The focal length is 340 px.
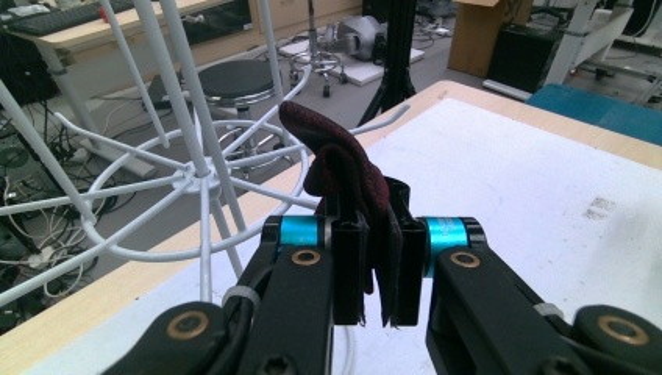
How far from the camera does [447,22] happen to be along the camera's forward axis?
3.194 metres

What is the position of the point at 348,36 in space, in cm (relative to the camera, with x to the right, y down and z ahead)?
(11.9, -101.4, 227.5)

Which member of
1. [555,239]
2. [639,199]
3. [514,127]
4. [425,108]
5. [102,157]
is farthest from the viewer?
[102,157]

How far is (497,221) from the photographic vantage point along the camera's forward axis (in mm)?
408

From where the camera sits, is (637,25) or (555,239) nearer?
(555,239)

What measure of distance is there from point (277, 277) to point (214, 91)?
1181mm

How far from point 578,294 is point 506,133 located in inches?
11.64

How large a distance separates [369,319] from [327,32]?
2567mm

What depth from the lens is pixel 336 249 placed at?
3.25 inches

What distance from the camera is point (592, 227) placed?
398 millimetres

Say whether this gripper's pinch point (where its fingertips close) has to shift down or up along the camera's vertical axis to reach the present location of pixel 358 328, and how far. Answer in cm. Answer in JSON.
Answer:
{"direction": "down", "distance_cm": 12.3}

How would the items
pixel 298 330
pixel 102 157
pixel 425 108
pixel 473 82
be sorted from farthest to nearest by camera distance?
1. pixel 473 82
2. pixel 102 157
3. pixel 425 108
4. pixel 298 330

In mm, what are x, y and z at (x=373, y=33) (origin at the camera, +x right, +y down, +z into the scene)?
(286, -1030, 2264)

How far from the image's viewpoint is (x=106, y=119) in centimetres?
191.0

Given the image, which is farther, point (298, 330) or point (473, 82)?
point (473, 82)

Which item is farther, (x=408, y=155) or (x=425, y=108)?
(x=425, y=108)

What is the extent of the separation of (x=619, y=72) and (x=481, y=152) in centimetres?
243.6

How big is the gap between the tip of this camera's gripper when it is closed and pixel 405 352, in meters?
0.233

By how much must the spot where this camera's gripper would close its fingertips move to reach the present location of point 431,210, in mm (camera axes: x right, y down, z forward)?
(116, 21, 310)

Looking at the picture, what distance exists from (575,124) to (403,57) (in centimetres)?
93.0

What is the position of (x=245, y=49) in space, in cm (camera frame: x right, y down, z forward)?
(-68.6, -111.2, 271.9)

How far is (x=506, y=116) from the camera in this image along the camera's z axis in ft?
2.031

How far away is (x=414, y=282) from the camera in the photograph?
0.084m

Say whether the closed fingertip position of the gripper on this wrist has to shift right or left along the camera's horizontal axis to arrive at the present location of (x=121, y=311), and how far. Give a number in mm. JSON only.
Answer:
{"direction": "left", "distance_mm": 214}

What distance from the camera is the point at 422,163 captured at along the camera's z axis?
0.497 metres

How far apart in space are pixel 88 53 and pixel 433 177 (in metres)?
1.610

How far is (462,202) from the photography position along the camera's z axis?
0.434m
